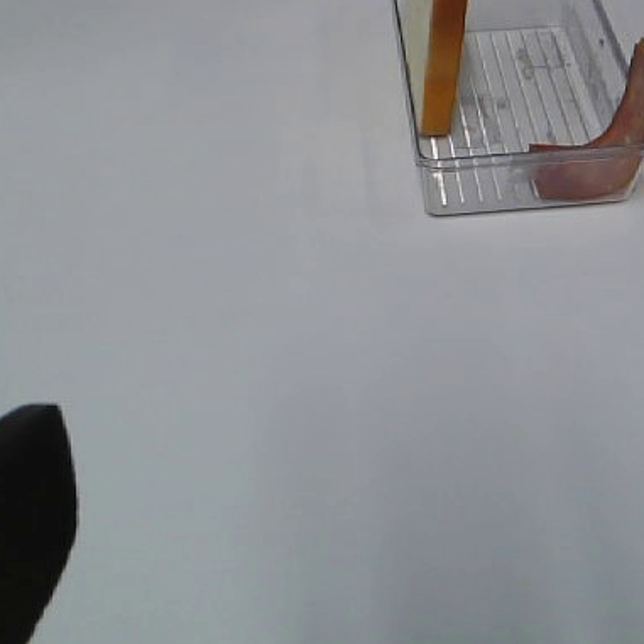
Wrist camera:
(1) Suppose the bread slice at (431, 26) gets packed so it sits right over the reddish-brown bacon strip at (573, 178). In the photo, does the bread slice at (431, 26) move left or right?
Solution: right
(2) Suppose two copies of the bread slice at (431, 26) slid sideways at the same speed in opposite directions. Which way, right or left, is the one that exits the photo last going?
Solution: left
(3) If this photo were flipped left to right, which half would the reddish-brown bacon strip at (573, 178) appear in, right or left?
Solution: left
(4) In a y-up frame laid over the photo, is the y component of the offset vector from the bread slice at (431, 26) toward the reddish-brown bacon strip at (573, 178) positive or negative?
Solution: negative
